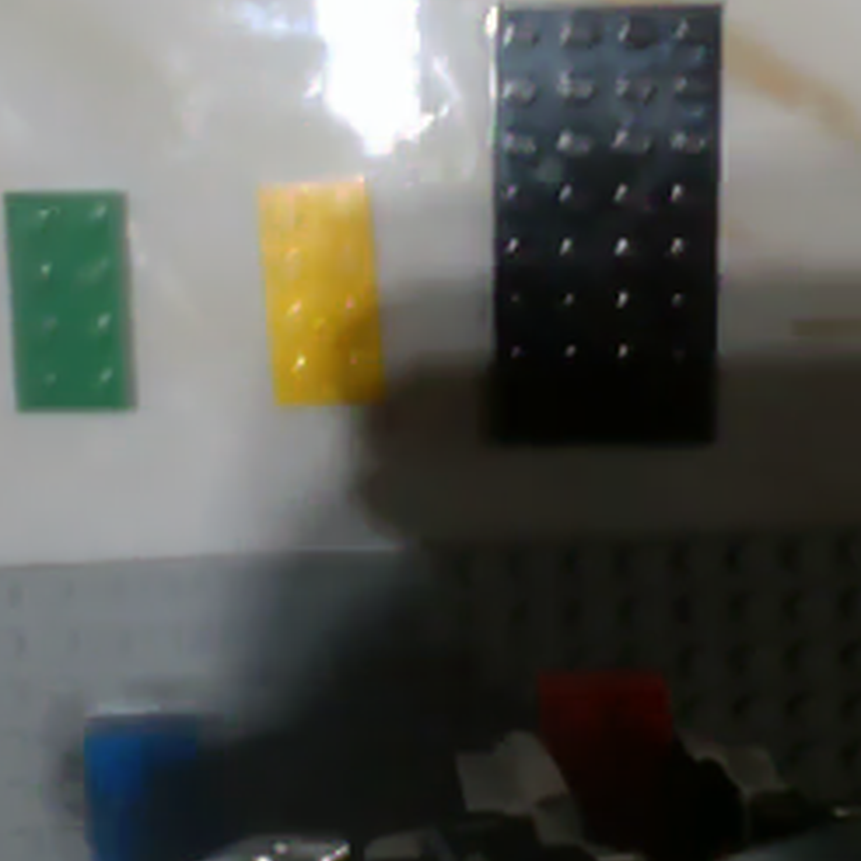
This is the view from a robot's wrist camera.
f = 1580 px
[INFO] the orange-yellow block len: 3.1 cm
[INFO] the orange-yellow block grip opening: 1.6 cm
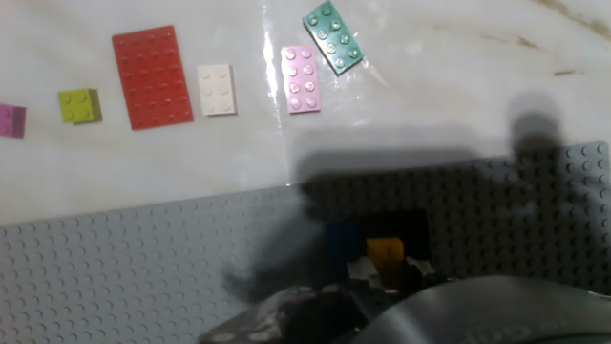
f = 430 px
[INFO] the pink brick at (x=300, y=75) len: 3.3 cm
[INFO] the pink brick at (x=300, y=75) grip opening: 1.6 cm
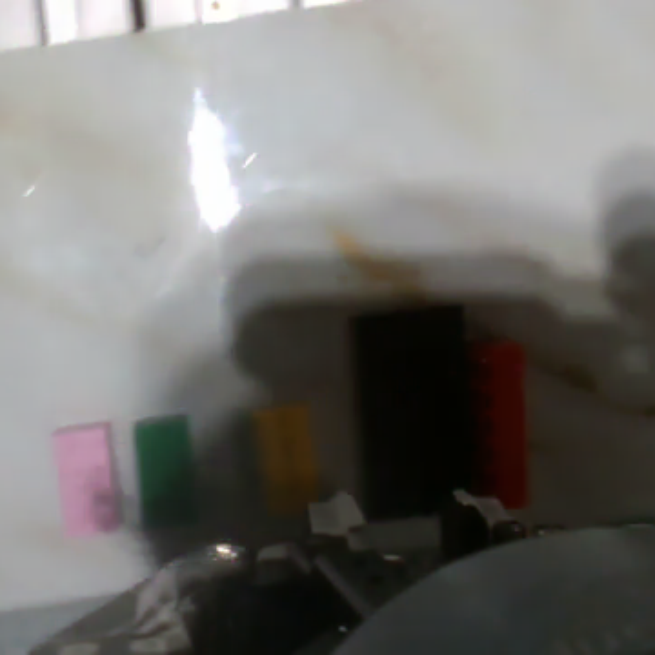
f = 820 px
[INFO] the pink block len: 3.3 cm
[INFO] the pink block grip opening: 1.6 cm
